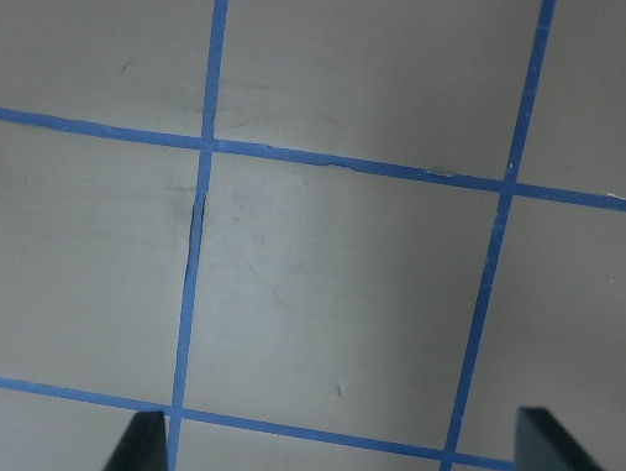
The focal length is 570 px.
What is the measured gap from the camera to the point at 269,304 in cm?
48.1

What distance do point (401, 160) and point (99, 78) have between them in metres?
0.248

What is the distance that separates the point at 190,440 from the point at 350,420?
0.143 meters

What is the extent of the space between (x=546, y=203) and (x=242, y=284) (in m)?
0.252

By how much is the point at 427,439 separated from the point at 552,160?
25.7 centimetres

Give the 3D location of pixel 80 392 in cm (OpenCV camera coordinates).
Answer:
(-20.6, 13.9, 50.5)

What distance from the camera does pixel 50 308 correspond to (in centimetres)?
48.8

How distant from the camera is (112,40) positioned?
0.435 metres

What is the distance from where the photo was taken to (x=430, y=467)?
0.511m

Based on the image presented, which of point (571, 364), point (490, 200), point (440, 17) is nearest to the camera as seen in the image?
point (440, 17)

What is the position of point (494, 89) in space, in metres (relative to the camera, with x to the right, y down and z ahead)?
(0.138, -0.111, 0.436)

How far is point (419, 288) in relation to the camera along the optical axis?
1.554 feet

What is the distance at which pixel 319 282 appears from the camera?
0.475 metres

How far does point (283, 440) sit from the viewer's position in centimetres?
50.9

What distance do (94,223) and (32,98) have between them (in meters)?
0.111

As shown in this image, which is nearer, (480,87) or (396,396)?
(480,87)

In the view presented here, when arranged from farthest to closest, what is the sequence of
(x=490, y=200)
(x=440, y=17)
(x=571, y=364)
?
(x=571, y=364), (x=490, y=200), (x=440, y=17)

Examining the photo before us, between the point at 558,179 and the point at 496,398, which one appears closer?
the point at 558,179

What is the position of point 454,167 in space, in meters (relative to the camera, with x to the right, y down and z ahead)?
(0.111, -0.053, 0.450)

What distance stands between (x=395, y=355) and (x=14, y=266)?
333mm

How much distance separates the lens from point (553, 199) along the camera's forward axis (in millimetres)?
454

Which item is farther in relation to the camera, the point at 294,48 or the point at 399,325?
the point at 399,325

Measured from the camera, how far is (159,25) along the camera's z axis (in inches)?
17.00
